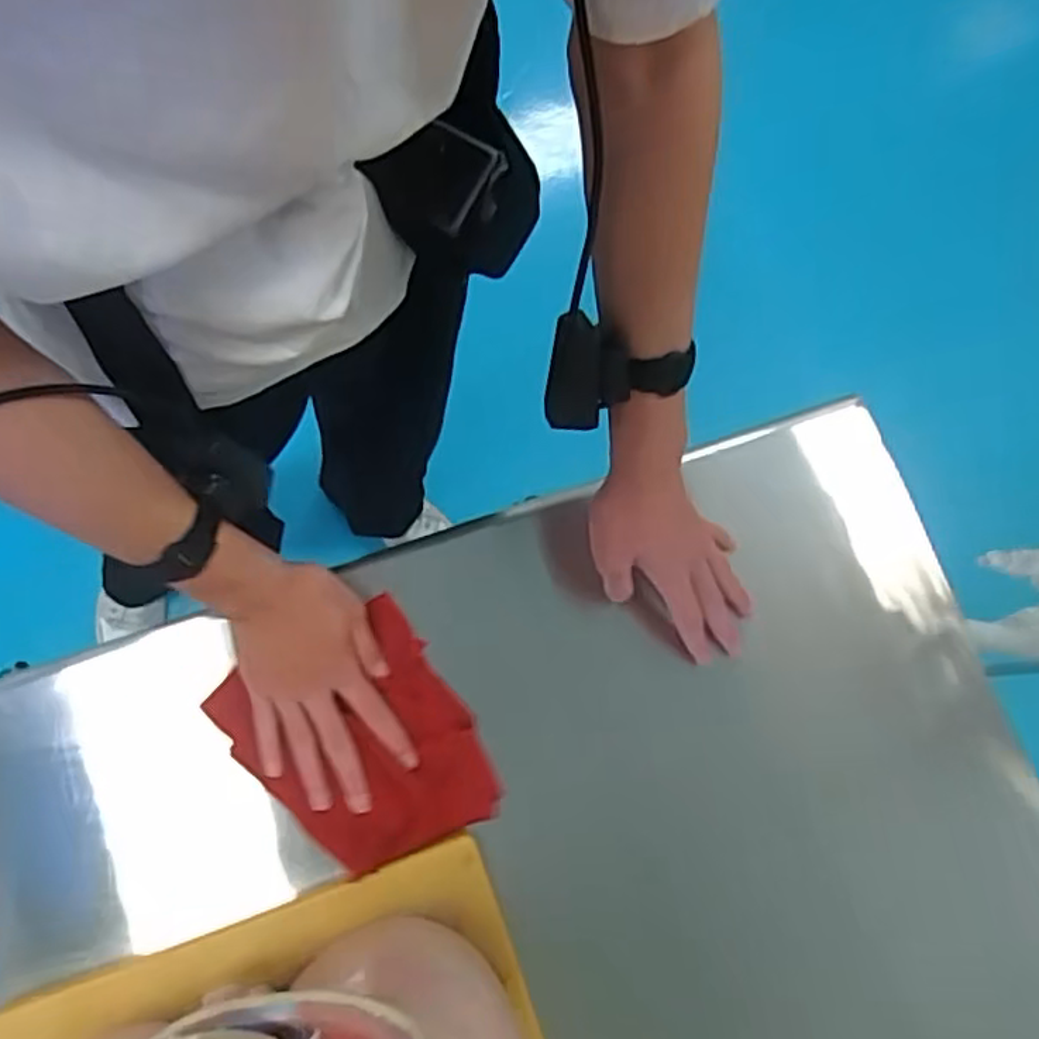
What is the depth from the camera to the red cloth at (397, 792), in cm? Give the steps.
Edge pixels: (232, 672), (367, 873)
Real size across the line of sight ~ 17.9 cm
Size in pixels = sqrt((367 - 232)**2 + (873 - 672)**2) = 242 px
Focal length ~ 860 px
Distance from the camera = focal length * real size / size in pixels = 860 * 17.9 / 242 = 63.6 cm
